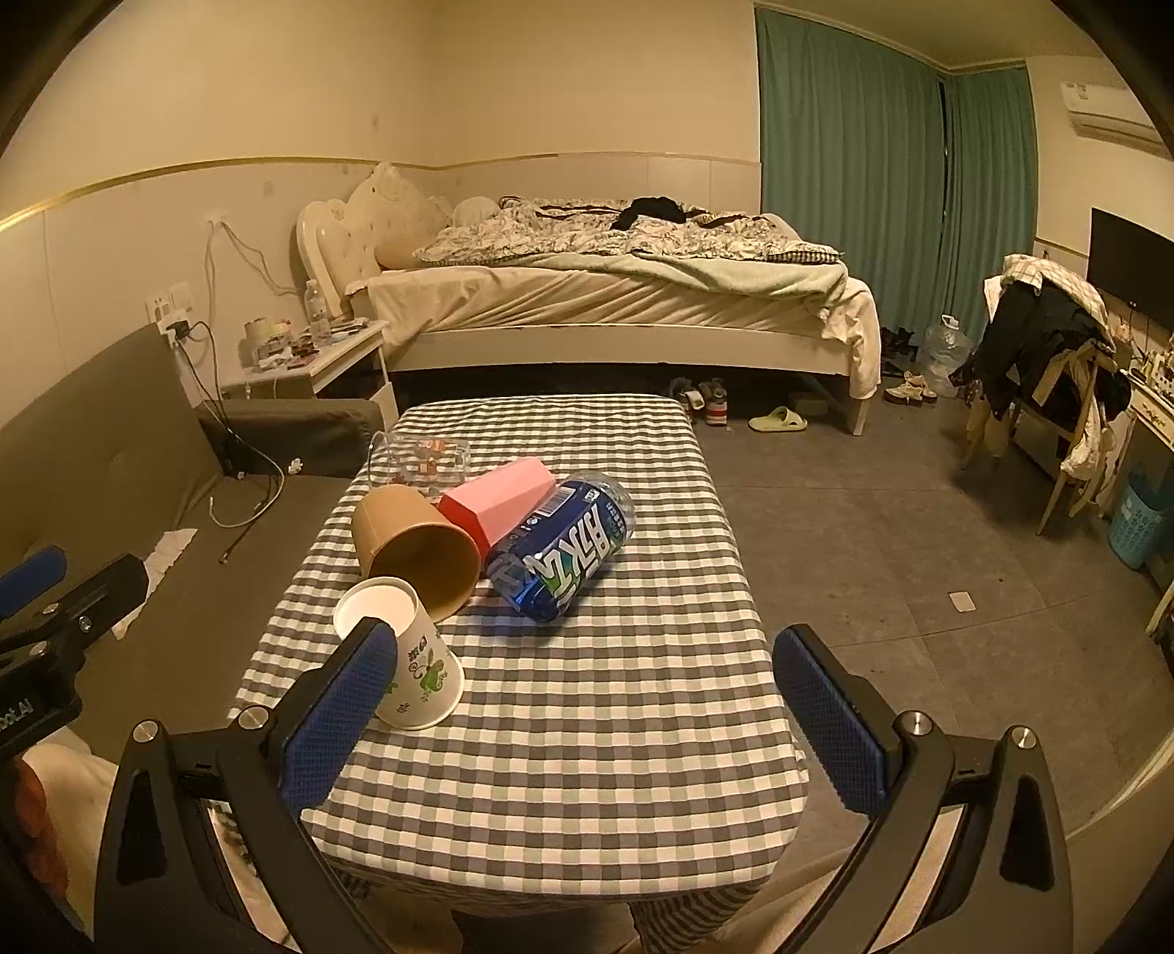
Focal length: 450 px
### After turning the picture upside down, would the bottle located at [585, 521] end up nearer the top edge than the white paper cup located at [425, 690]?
No.

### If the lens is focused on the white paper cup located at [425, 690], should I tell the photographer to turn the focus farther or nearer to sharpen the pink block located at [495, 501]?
Farther.

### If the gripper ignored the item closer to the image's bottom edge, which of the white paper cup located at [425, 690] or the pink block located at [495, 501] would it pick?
The pink block.

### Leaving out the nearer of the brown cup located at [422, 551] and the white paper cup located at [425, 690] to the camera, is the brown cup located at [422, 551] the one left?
Yes.

